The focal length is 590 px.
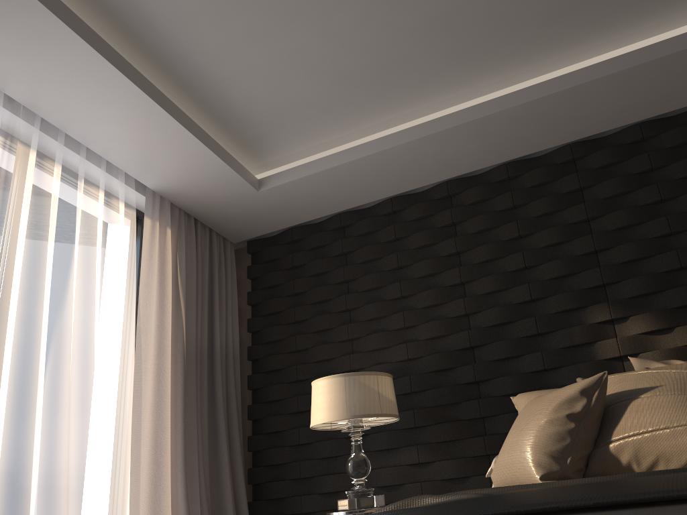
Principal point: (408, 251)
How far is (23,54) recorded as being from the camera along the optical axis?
2.45m

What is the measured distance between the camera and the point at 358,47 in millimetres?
2870

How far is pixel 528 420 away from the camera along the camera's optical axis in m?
2.18

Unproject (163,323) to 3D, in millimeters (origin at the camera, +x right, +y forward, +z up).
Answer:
(-1418, 3413, -416)

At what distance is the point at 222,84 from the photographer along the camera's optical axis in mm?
3017

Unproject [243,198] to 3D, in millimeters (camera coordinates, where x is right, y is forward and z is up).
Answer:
(-1057, 3792, 339)

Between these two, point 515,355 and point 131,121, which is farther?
point 515,355

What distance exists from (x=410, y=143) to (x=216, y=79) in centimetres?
109

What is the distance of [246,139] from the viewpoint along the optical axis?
11.5 ft

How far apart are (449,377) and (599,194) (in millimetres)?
1372

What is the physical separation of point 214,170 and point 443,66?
1.45 metres

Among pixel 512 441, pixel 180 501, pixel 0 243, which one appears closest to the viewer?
pixel 512 441

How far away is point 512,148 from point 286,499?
256 centimetres

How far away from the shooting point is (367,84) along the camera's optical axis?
314cm

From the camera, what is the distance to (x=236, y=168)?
3.50 meters

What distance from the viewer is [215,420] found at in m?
3.67

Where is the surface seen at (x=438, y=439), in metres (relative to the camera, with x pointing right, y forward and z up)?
(0.17, 3.35, -1.07)

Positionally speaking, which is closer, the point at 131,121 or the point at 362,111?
the point at 131,121

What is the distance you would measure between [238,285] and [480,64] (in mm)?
2442

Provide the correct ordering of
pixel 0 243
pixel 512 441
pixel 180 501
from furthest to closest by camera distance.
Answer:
pixel 180 501 > pixel 0 243 > pixel 512 441

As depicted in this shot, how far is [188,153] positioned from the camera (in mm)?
3250

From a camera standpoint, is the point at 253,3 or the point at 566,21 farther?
the point at 566,21

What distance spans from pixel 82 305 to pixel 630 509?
2.71 meters
